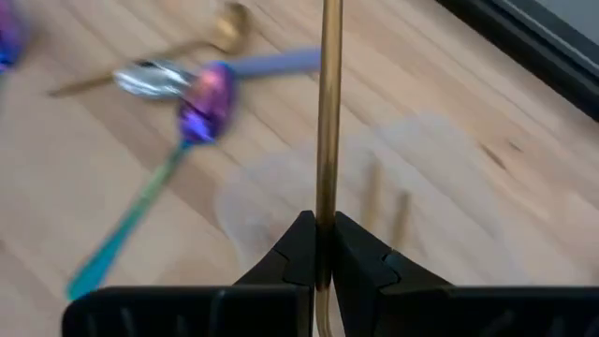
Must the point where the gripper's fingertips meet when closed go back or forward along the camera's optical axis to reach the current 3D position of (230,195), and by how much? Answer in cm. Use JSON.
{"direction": "forward", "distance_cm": 13.2}

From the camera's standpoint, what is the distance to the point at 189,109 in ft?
0.76

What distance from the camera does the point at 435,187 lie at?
9.68 inches

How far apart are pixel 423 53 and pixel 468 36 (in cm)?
4.6

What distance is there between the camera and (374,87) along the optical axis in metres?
0.26

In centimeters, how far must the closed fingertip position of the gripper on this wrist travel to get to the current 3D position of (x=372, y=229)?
14.1

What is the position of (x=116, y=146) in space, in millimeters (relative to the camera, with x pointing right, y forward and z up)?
(-148, 246, 19)

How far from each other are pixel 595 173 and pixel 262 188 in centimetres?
27.7

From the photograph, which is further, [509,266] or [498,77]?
[498,77]

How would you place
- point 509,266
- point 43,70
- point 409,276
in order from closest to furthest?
point 409,276
point 509,266
point 43,70

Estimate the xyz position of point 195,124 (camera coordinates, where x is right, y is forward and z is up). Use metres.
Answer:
(-0.078, 0.231, 0.034)

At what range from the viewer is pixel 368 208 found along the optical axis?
0.24 meters

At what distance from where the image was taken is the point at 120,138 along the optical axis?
0.810 feet

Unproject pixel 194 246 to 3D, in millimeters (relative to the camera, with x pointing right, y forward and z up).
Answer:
(-80, 233, -59)

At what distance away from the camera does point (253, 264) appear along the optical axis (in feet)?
0.76

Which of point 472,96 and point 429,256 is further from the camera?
point 472,96

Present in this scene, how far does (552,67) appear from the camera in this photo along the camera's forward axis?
10.09 inches

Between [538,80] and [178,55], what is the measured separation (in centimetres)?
31.7

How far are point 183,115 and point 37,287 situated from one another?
0.17m

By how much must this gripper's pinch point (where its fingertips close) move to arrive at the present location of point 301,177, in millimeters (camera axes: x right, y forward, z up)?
(-7, 136, 13)

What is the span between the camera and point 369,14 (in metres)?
0.27

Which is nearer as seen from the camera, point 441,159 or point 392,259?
point 392,259

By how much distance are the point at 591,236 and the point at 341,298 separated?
269 mm

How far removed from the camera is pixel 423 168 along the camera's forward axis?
0.25 meters

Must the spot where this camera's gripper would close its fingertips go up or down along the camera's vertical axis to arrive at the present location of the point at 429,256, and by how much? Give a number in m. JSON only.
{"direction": "down", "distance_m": 0.049}

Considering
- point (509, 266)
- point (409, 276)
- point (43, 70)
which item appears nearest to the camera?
point (409, 276)

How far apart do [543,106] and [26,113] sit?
438 millimetres
